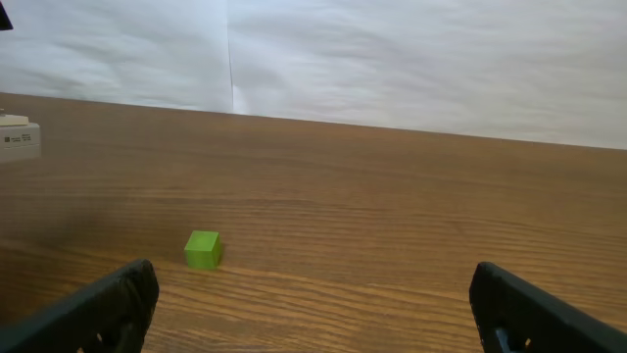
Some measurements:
> The green cube — depth?
About 30.8 cm.
> Looking at the picture, what's the actual width of the green cube?
About 3.3 cm.
